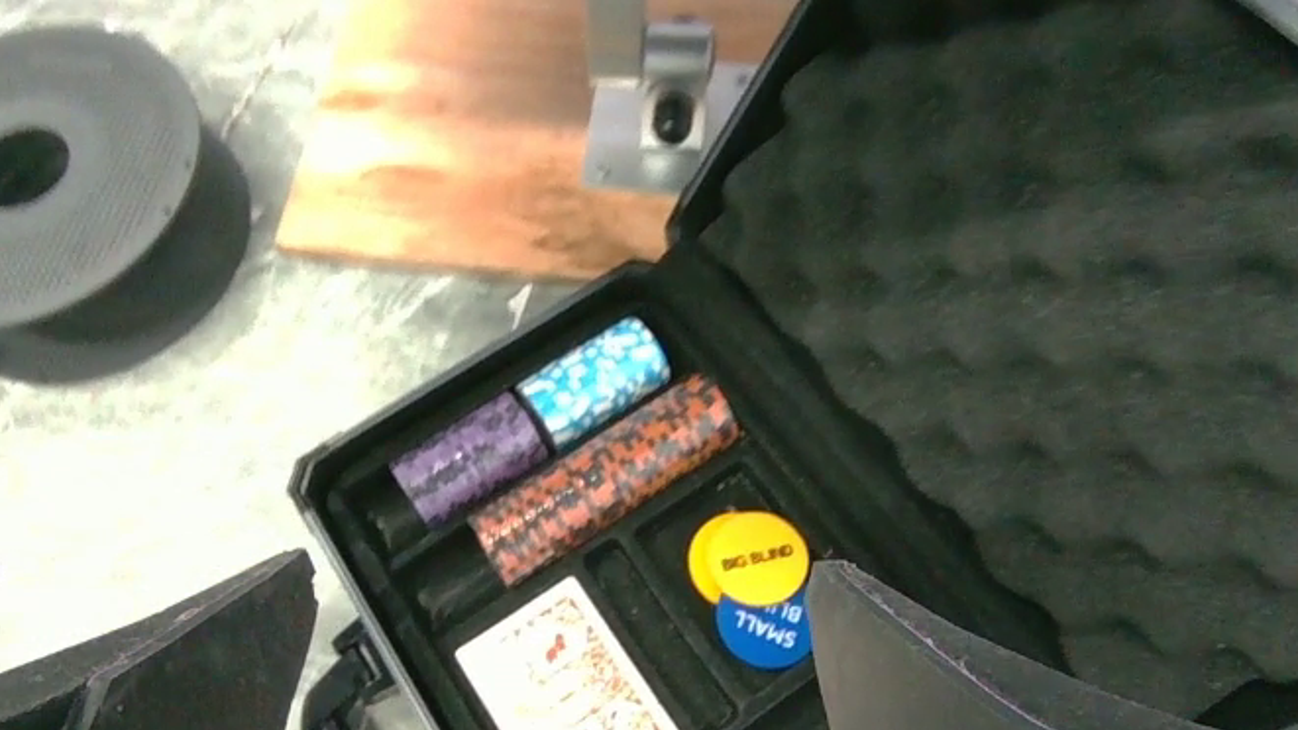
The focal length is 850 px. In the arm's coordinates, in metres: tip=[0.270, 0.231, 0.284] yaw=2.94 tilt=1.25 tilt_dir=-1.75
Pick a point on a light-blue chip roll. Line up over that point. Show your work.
Light-blue chip roll: at (595, 377)
Going straight down, the gripper lands at: (624, 715)
Gap right in the image ≈ -0.010 m
Gap up in the image ≈ 0.156 m
Image right, in the arm's axes = (cos(yaw), sin(yaw)) = (cos(2.94), sin(2.94)) = (-0.980, 0.200)
Image up, in the arm's axes = (-sin(yaw), cos(yaw)) = (-0.200, -0.980)
Move = gap right * image right + gap up * image up = -0.010 * (-0.980, 0.200) + 0.156 * (-0.200, -0.980) = (-0.021, -0.155) m
Goal = tip + move = (0.270, 0.231) + (-0.021, -0.155) = (0.249, 0.076) m
Distance to move = sqrt((-0.021)^2 + (-0.155)^2) = 0.156 m
Lined up before moving (within 0.02 m)? 0.156 >= 0.02, so no
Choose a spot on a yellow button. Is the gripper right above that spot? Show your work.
Yellow button: at (747, 556)
Going straight down, the gripper lands at: (624, 715)
Gap right in the image ≈ 0.059 m
Gap up in the image ≈ 0.072 m
Image right, in the arm's axes = (cos(yaw), sin(yaw)) = (cos(2.94), sin(2.94)) = (-0.980, 0.200)
Image up, in the arm's axes = (-sin(yaw), cos(yaw)) = (-0.200, -0.980)
Move = gap right * image right + gap up * image up = 0.059 * (-0.980, 0.200) + 0.072 * (-0.200, -0.980) = (-0.072, -0.059) m
Goal = tip + move = (0.270, 0.231) + (-0.072, -0.059) = (0.198, 0.172) m
Distance to move = sqrt((-0.072)^2 + (-0.059)^2) = 0.093 m
Lined up (within 0.02 m)? 0.093 >= 0.02, so no
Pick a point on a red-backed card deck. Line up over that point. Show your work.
Red-backed card deck: at (566, 697)
Going straight down, the gripper lands at: (624, 715)
Gap right in the image ≈ -0.026 m
Gap up in the image ≈ 0.007 m
Image right, in the arm's axes = (cos(yaw), sin(yaw)) = (cos(2.94), sin(2.94)) = (-0.980, 0.200)
Image up, in the arm's axes = (-sin(yaw), cos(yaw)) = (-0.200, -0.980)
Move = gap right * image right + gap up * image up = -0.026 * (-0.980, 0.200) + 0.007 * (-0.200, -0.980) = (0.024, -0.012) m
Goal = tip + move = (0.270, 0.231) + (0.024, -0.012) = (0.294, 0.219) m
Distance to move = sqrt(0.024^2 + (-0.012)^2) = 0.027 m
Lined up before moving (within 0.02 m)? 0.027 >= 0.02, so no
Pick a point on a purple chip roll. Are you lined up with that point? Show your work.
Purple chip roll: at (468, 456)
Going straight down, the gripper lands at: (624, 715)
Gap right in the image ≈ -0.072 m
Gap up in the image ≈ 0.116 m
Image right, in the arm's axes = (cos(yaw), sin(yaw)) = (cos(2.94), sin(2.94)) = (-0.980, 0.200)
Image up, in the arm's axes = (-sin(yaw), cos(yaw)) = (-0.200, -0.980)
Move = gap right * image right + gap up * image up = -0.072 * (-0.980, 0.200) + 0.116 * (-0.200, -0.980) = (0.047, -0.128) m
Goal = tip + move = (0.270, 0.231) + (0.047, -0.128) = (0.317, 0.103) m
Distance to move = sqrt(0.047^2 + (-0.128)^2) = 0.136 m
Lined up (within 0.02 m)? 0.136 >= 0.02, so no
